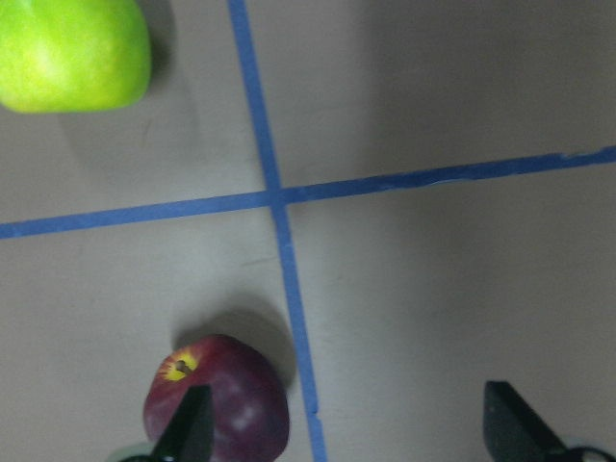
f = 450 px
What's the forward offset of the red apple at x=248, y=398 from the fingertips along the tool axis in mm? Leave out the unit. 91
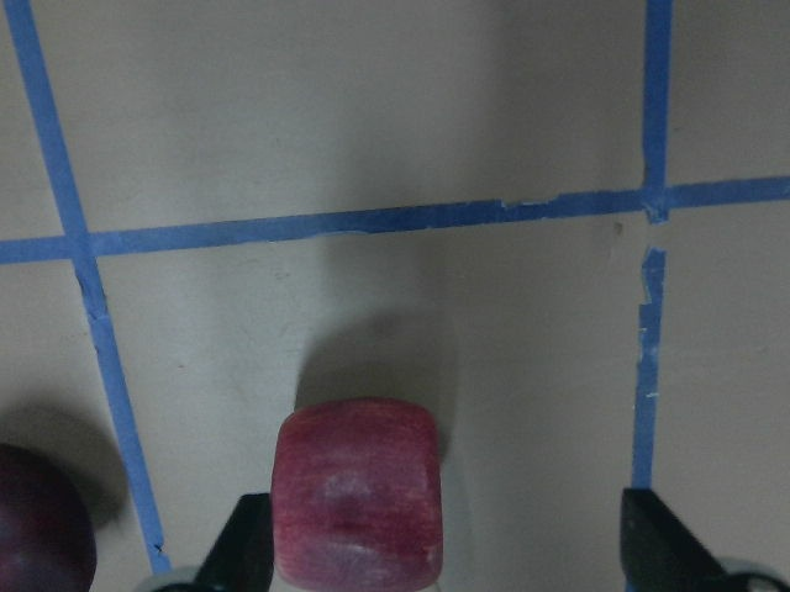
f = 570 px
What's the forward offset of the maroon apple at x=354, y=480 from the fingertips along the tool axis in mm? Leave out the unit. 46
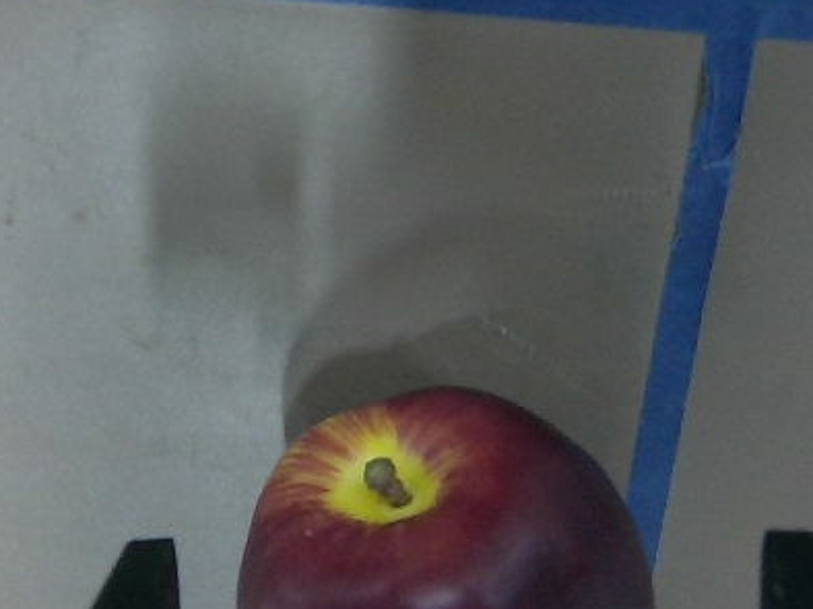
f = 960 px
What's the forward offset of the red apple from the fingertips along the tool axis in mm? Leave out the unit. 6
